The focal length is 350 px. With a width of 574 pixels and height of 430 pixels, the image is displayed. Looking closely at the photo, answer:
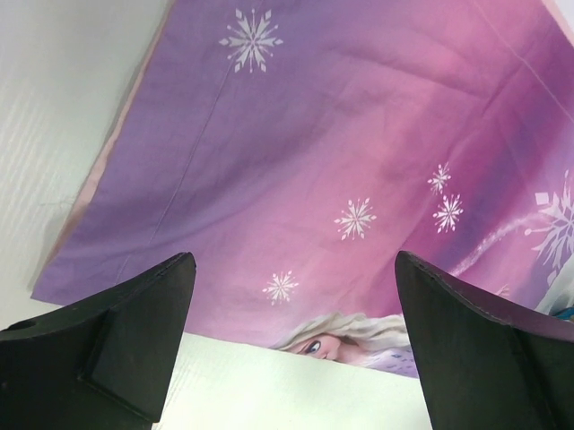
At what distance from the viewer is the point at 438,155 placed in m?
0.334

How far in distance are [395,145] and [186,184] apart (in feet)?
0.602

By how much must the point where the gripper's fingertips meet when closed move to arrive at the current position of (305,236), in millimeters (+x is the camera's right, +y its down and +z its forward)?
(11, -1, 166)

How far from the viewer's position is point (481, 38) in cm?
30.6

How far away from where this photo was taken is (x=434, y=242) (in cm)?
37.4

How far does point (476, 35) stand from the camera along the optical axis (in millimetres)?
303

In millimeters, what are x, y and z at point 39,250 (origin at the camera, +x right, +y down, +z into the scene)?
(-176, 24, 241)

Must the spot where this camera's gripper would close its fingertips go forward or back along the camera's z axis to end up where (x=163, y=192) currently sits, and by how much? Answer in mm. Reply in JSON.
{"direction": "forward", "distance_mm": 105}

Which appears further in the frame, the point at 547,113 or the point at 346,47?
the point at 547,113

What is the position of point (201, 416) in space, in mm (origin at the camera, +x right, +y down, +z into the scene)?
(-91, 202, 350)

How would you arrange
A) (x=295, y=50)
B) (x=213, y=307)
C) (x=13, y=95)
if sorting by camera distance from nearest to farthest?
(x=13, y=95), (x=295, y=50), (x=213, y=307)

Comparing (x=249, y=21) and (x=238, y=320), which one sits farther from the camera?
(x=238, y=320)

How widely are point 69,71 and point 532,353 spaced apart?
260 millimetres

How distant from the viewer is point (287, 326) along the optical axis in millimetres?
339

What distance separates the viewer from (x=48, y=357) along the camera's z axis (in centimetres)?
6.3

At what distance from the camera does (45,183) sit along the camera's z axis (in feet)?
0.750

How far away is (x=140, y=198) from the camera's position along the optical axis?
0.820 ft

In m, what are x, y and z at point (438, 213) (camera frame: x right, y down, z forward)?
(0.151, -0.002, 0.360)

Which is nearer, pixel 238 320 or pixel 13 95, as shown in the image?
pixel 13 95

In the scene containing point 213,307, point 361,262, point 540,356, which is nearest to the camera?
point 540,356

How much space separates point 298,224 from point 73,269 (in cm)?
17.6

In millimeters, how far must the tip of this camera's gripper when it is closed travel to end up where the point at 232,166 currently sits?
138

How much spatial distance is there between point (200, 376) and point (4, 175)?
23.2 centimetres

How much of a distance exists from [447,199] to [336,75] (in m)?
0.178

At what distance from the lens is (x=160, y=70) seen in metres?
0.227

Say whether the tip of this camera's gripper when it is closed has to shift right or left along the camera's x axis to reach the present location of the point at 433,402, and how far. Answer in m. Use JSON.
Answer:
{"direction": "right", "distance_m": 0.045}

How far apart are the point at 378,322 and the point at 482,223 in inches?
6.41
